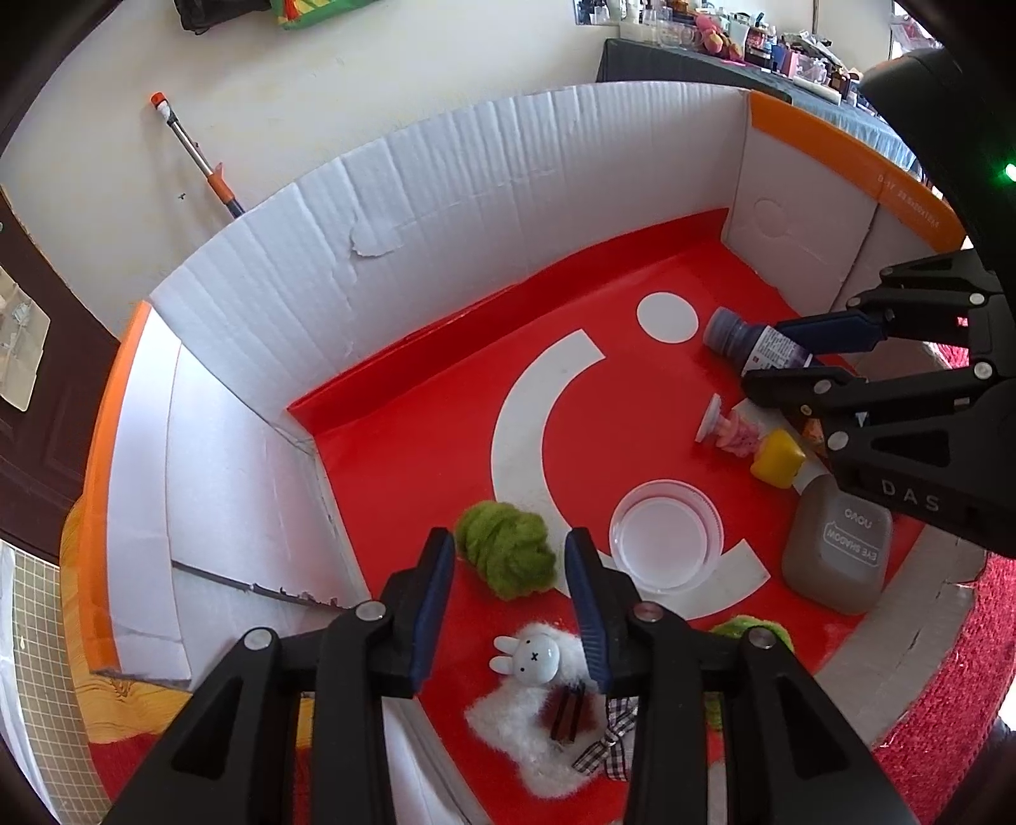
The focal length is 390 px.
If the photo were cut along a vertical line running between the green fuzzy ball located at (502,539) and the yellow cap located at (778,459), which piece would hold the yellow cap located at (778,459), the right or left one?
Right.
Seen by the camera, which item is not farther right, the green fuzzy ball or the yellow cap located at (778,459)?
The green fuzzy ball.
